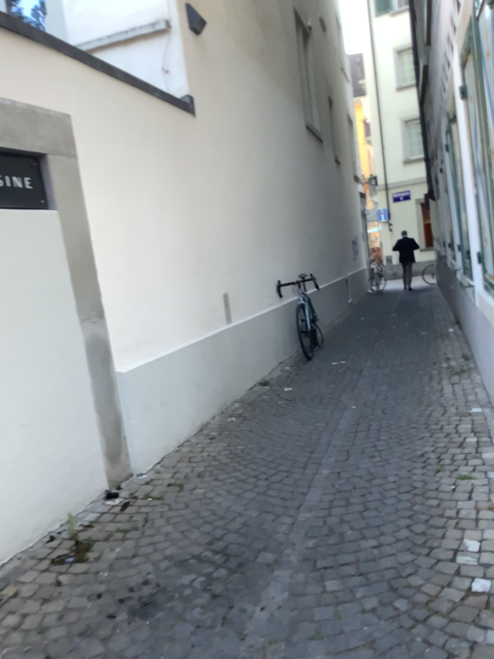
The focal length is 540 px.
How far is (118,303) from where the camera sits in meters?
3.35

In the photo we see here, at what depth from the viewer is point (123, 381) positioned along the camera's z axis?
10.8 ft

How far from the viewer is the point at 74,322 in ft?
9.75

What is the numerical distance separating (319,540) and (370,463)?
0.88 m

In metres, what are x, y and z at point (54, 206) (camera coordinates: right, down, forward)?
(-1.02, -0.62, 2.88)

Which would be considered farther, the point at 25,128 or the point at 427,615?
the point at 25,128

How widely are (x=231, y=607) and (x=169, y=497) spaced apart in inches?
40.8

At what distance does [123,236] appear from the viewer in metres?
3.47

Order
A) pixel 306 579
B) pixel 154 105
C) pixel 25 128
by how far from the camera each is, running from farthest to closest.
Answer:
pixel 154 105, pixel 25 128, pixel 306 579

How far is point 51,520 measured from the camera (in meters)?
2.68

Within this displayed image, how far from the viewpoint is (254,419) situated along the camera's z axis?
428 centimetres

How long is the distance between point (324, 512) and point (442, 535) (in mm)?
592

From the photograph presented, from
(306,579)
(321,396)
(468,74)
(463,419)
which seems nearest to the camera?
(306,579)

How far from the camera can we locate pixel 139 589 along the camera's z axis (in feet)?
7.02

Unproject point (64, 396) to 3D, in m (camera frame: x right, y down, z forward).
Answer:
(-0.95, 0.39, 2.86)

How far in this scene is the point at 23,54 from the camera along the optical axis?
2773 mm

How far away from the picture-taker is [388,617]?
71.2 inches

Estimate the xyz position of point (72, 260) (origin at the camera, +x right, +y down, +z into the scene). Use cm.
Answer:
(-95, -34, 298)

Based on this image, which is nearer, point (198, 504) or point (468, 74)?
point (198, 504)

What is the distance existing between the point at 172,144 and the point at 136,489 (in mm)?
2618

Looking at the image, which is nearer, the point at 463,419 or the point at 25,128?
the point at 25,128

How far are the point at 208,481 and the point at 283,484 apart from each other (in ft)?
1.43

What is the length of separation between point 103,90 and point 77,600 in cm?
283
